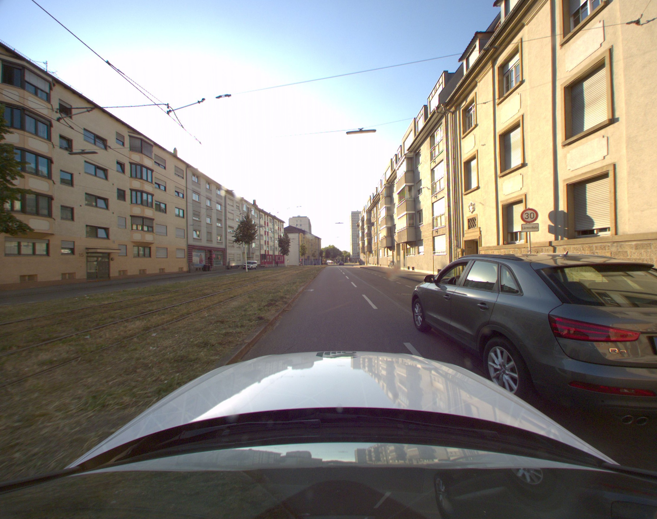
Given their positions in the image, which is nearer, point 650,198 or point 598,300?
point 598,300

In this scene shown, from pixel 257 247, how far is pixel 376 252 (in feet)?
110

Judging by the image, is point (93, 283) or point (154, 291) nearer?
point (154, 291)

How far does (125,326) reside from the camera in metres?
5.81

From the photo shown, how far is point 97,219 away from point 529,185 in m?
31.8

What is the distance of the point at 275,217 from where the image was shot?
78114 mm

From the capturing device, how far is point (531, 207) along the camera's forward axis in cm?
968

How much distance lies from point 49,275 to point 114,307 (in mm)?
16748

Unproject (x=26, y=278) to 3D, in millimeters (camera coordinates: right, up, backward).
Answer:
(-21422, -1421, -17154)

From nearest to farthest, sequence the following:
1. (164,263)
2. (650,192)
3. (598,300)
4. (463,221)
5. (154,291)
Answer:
1. (598,300)
2. (650,192)
3. (154,291)
4. (463,221)
5. (164,263)

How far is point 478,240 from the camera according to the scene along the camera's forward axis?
45.3 ft

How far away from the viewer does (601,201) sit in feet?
25.6

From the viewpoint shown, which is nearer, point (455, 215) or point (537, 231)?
point (537, 231)

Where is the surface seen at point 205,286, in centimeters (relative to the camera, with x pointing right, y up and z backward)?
(-772, -173, -1487)

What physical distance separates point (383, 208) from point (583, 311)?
34370 millimetres

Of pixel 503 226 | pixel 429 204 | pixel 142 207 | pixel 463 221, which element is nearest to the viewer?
pixel 503 226

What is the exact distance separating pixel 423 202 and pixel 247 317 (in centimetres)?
1984

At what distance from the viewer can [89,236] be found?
23.3 meters

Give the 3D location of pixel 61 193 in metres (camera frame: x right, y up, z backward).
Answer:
(-21.39, 5.00, -19.34)

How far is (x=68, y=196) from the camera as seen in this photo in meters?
19.9

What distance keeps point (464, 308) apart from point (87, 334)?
23.6 ft

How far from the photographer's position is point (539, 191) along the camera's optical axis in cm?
975

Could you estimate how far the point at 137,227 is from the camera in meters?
26.1
